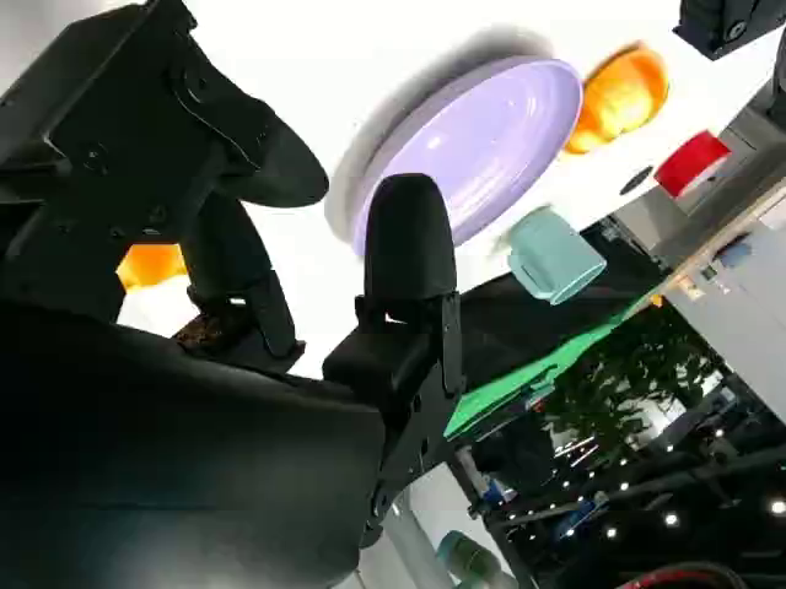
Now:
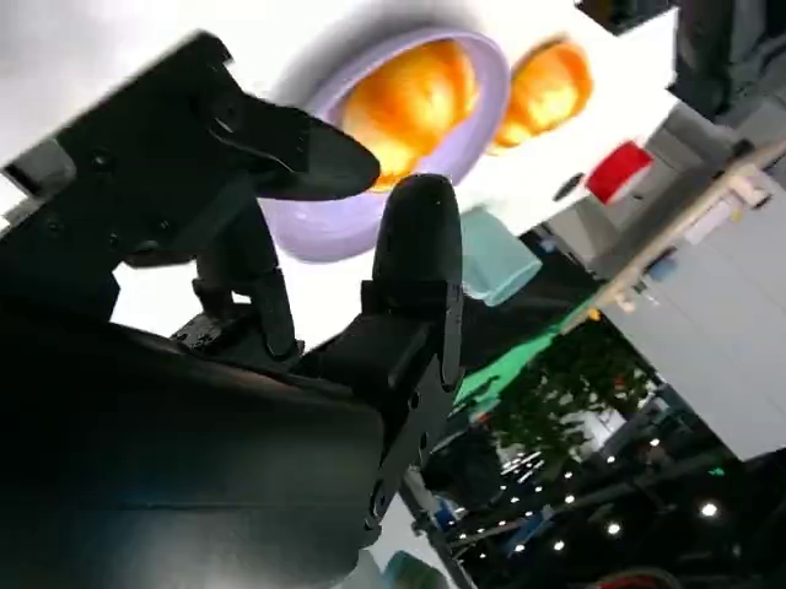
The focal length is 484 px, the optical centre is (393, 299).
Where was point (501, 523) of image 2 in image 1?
[552, 506]
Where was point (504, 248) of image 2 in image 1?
[568, 247]
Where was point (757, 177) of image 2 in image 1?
out of view
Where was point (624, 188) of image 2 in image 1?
[697, 179]
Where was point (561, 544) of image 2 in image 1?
[614, 531]
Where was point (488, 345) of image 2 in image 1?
[546, 335]
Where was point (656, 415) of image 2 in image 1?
[721, 405]
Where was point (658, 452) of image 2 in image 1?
[723, 443]
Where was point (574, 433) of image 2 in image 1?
[631, 421]
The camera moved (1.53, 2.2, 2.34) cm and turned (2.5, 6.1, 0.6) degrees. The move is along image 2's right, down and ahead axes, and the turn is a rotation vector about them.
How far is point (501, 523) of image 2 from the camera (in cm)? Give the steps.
Same point in image 1: (552, 506)
Lens distortion: small
Corrected for the turn = (552, 506) rotated by (-2.5, -6.1, -0.6) degrees = (501, 524)
Parallax in y = 524 - 523 = 1 px, too small to triangulate
Estimated depth ~ 451.2 cm
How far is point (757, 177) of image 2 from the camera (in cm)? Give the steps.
Same point in image 1: out of view, so can't triangulate
Estimated depth ~ 163.2 cm
